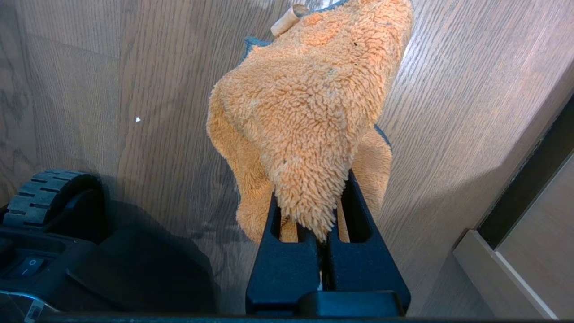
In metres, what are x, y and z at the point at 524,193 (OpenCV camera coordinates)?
(0.341, 0.042, 0.410)

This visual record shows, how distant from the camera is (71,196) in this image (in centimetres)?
42.5

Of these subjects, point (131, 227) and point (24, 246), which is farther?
point (131, 227)

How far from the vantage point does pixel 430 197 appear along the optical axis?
45.5 centimetres

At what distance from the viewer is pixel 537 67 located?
364mm

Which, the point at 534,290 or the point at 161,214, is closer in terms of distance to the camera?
the point at 534,290

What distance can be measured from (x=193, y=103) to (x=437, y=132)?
35.3 cm

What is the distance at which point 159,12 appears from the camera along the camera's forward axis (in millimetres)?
367

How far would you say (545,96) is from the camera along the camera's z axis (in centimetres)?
38.0

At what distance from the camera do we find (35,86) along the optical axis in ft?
1.415

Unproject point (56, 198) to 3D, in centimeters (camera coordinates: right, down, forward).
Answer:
(-31.6, 4.7, 39.0)

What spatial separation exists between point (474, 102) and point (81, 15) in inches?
21.21

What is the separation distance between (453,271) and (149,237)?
21.68 inches

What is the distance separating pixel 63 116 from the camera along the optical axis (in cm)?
44.9

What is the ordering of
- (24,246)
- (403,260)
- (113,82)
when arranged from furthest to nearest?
(403,260)
(113,82)
(24,246)

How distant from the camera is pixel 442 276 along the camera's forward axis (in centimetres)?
52.6

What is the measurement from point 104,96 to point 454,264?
645mm
